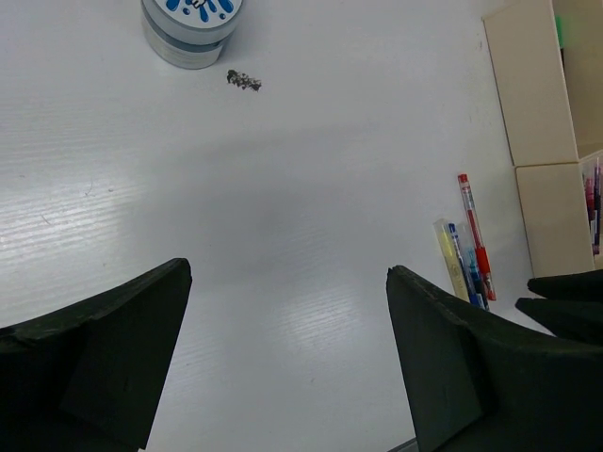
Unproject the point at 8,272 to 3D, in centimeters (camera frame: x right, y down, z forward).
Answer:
(-20.3, 3.0, 25.3)

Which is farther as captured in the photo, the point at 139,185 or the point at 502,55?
the point at 502,55

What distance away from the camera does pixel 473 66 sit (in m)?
0.39

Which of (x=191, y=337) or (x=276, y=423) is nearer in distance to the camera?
(x=191, y=337)

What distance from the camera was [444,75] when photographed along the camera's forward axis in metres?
0.37

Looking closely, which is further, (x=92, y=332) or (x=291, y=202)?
(x=291, y=202)

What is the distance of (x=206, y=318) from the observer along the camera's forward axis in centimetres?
30.5

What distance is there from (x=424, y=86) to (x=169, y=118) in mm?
245

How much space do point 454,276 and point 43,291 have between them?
371 mm

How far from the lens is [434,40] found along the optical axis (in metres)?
0.37

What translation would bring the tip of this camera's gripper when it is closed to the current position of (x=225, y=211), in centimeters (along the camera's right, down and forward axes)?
(-5.6, -3.1, 15.5)

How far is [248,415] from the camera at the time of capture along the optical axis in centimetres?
32.5

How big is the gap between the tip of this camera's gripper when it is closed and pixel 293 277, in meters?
0.18

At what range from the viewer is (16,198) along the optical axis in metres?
0.25

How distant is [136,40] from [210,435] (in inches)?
12.68

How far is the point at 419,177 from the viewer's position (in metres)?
0.37

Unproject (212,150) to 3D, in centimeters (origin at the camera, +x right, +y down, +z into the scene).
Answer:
(-7.1, -6.4, 29.7)

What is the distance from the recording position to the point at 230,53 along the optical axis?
0.30m

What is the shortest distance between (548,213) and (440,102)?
17.0cm

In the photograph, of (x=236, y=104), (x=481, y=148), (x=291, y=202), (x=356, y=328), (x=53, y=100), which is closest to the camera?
(x=53, y=100)

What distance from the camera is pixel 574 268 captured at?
1.284 ft

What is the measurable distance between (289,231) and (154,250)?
11.2 centimetres

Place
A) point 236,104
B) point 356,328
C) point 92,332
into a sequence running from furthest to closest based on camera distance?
point 356,328
point 236,104
point 92,332

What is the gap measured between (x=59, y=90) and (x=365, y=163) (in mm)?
249

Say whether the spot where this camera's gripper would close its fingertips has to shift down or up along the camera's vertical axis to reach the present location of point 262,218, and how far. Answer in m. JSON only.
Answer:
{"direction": "up", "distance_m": 0.026}

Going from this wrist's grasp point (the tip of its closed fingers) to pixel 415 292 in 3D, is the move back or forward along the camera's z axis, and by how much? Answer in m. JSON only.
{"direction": "back", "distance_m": 0.038}

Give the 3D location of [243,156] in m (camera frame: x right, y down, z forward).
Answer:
(-0.048, -0.060, 0.306)
